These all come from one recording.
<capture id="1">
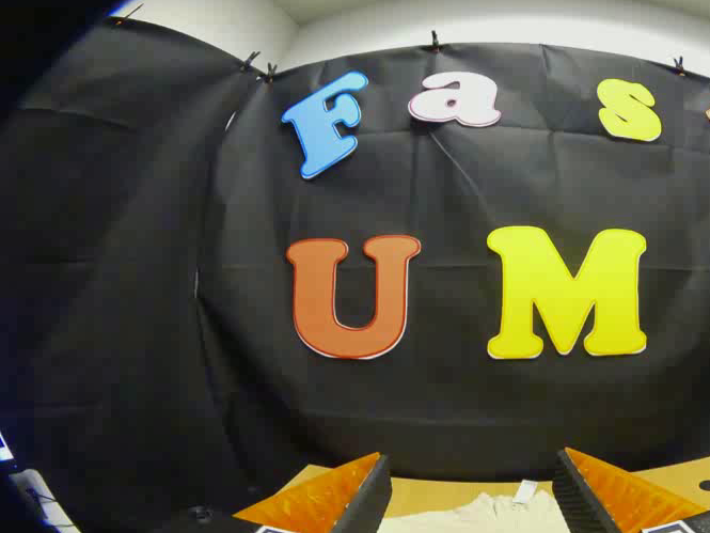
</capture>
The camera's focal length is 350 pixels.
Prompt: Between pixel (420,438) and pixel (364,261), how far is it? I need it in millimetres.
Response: ~447 millimeters.

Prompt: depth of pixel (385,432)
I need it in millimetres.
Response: ~664 millimeters.

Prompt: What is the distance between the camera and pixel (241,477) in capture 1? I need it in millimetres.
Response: ~774 millimeters.

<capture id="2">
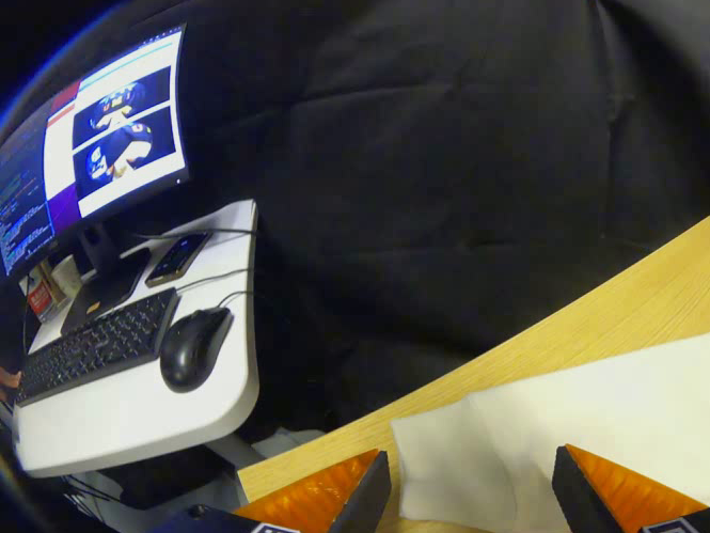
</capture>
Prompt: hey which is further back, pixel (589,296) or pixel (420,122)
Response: Pixel (420,122).

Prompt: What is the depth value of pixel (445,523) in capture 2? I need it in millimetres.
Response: ~130 millimeters.

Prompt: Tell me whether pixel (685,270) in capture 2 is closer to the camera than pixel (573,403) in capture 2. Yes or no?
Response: No.

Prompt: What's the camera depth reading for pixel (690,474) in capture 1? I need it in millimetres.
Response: ~321 millimeters.

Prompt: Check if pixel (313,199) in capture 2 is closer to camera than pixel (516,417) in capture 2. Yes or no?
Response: No.

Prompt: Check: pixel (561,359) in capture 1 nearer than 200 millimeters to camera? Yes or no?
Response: No.

